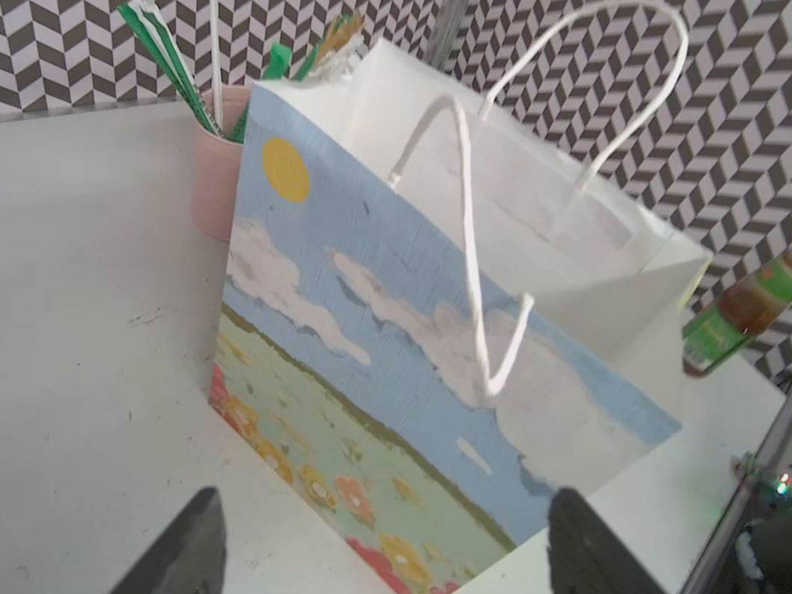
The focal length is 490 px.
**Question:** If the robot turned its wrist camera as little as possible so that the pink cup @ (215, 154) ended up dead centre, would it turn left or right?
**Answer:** left

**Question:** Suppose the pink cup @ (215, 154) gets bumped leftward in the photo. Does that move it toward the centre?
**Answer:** no

